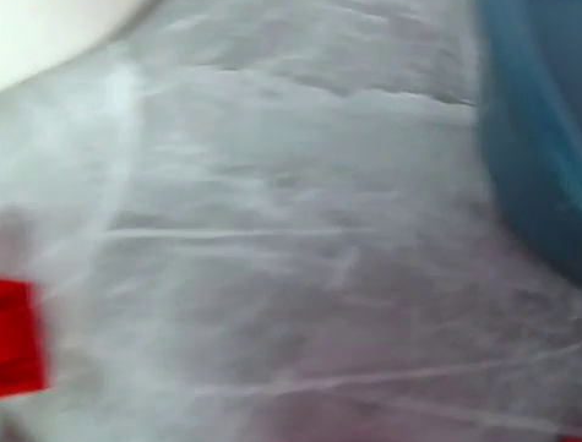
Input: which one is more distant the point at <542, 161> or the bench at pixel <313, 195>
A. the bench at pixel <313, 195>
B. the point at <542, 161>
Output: A
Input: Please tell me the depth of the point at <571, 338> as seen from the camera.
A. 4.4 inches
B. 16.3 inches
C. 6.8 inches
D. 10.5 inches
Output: A
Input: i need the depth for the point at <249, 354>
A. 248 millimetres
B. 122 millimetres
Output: B
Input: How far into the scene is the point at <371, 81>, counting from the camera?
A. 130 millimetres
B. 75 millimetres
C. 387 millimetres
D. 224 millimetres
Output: A
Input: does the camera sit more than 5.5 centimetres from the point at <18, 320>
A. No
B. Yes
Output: B
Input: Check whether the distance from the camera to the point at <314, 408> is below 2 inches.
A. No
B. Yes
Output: A
